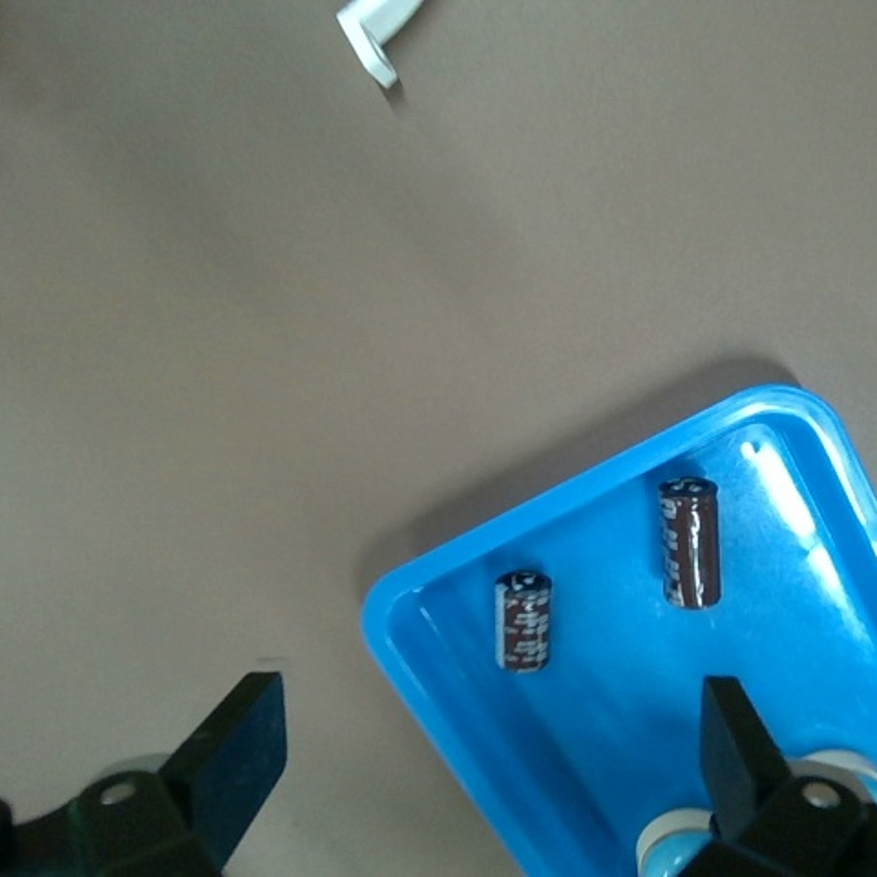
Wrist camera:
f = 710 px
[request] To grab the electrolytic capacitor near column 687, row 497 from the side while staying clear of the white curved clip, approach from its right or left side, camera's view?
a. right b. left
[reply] a
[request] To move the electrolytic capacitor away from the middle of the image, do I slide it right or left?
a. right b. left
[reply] a
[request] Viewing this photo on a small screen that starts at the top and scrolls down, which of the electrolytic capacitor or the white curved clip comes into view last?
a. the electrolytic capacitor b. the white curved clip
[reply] a
